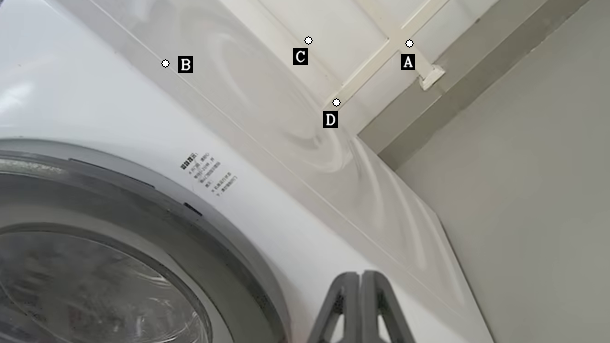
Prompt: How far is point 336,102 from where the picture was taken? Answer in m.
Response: 1.36 m.

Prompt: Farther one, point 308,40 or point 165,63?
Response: Point 308,40.

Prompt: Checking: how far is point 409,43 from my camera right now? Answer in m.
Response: 1.35 m.

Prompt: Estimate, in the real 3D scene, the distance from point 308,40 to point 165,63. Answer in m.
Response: 1.09 m.

